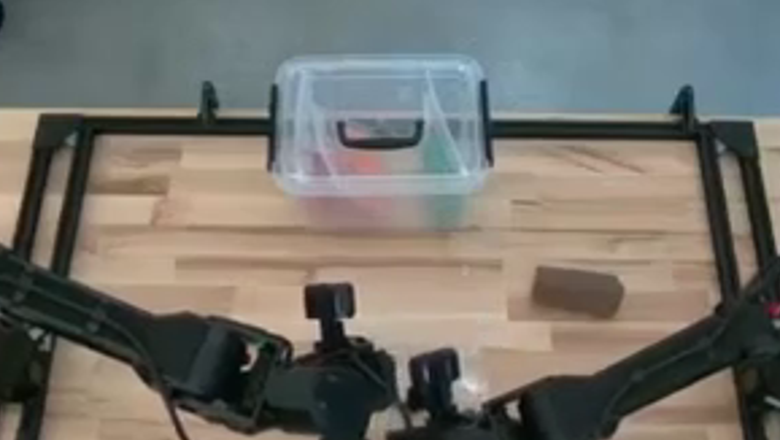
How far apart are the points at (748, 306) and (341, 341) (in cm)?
36.4
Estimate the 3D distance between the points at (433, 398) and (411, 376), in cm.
3.3
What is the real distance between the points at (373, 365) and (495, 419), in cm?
12.3
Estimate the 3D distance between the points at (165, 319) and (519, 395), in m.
0.321
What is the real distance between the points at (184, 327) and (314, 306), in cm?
16.1
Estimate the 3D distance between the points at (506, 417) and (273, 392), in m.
0.220
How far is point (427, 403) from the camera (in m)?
0.894
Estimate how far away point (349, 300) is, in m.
0.809
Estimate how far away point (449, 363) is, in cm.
89.7
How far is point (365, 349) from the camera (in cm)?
76.1
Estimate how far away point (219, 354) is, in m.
0.696
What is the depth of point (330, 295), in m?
0.810
